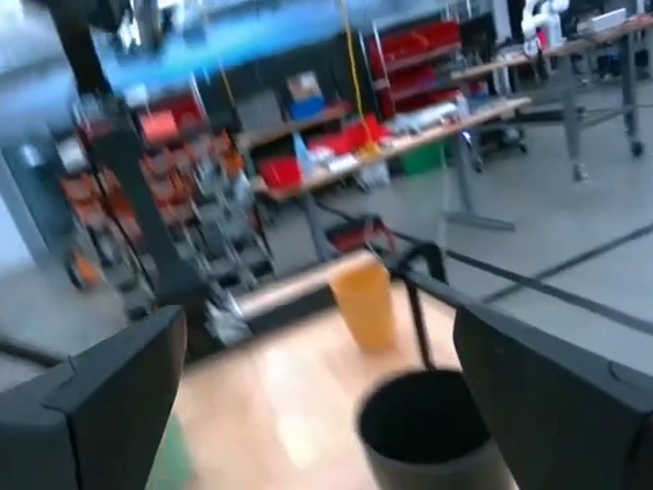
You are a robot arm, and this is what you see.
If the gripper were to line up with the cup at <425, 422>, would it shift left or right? right
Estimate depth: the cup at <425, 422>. around 25.6cm
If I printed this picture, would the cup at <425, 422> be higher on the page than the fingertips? no
